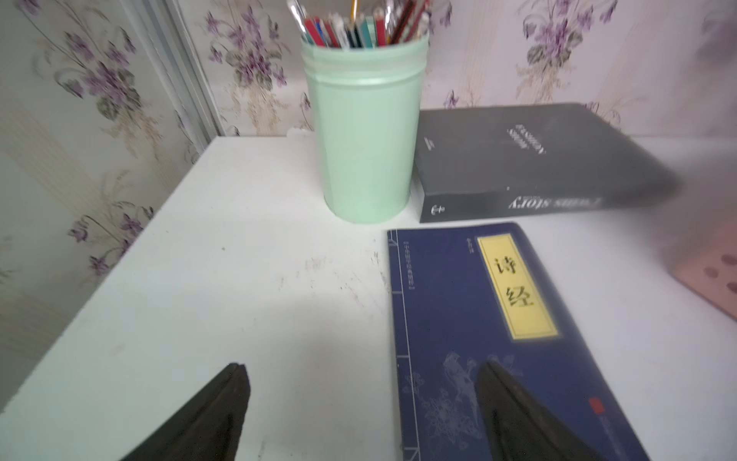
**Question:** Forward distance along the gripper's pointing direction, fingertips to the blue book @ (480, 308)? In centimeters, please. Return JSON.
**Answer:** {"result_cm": 9.5}

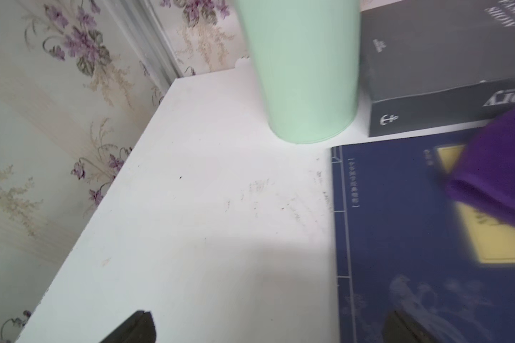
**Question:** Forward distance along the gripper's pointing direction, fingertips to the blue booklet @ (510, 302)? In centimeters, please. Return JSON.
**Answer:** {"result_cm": 2.7}

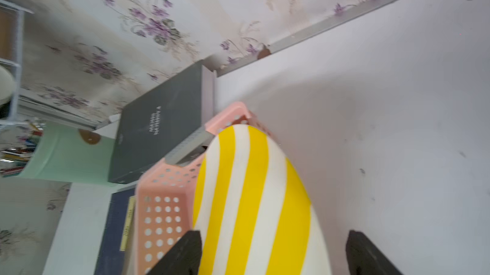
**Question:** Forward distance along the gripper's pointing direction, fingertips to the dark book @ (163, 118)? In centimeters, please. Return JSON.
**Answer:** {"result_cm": 30.2}

